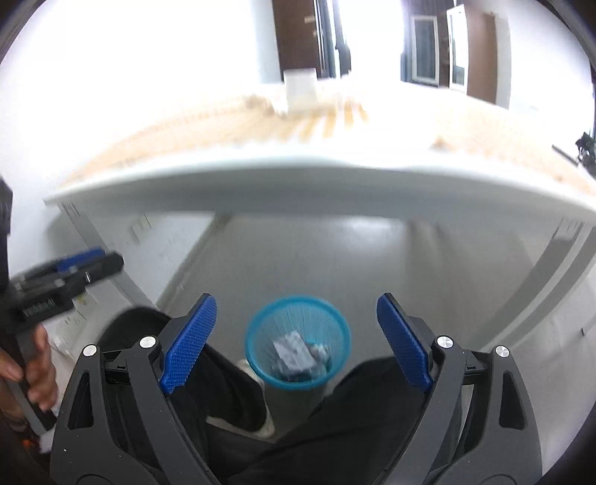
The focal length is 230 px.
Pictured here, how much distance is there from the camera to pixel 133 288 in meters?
0.573

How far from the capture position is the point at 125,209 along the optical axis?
0.786ft

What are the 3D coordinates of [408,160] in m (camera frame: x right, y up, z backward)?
(0.084, 0.057, -0.150)

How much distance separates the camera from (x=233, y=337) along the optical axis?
810 millimetres

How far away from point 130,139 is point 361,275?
1.018 meters

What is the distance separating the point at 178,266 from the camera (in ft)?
3.341

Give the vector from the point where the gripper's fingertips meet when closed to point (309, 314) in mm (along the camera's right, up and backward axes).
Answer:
(39, -197, -534)

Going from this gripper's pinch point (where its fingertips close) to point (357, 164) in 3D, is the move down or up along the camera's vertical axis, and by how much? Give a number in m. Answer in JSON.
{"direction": "up", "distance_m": 0.086}

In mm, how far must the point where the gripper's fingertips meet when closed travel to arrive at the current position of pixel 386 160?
115

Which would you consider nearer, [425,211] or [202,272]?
[425,211]

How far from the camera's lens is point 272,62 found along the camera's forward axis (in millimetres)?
1825

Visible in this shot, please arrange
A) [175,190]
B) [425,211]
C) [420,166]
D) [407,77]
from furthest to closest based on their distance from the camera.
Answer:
[407,77], [175,190], [425,211], [420,166]

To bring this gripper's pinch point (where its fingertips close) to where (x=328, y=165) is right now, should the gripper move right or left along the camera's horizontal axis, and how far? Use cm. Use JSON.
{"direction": "right", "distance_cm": 2.1}

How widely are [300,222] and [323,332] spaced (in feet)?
2.430

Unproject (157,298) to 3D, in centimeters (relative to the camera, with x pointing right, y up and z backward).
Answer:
(-62.9, -27.9, -86.7)

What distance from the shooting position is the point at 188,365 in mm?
78

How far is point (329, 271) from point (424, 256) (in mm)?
486

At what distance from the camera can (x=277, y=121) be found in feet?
0.904

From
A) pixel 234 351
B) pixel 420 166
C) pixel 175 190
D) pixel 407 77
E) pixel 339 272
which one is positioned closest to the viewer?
pixel 420 166

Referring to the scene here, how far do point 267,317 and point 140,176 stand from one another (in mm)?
533

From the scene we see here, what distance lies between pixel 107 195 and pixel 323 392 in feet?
2.530

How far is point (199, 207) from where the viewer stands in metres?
0.218

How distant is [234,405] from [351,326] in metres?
0.529

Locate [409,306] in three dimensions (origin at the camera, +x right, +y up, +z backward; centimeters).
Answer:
(46.1, -28.4, -82.5)

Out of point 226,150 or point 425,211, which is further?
point 226,150

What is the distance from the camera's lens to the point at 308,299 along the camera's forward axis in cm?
63.7

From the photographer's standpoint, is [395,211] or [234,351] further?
[234,351]
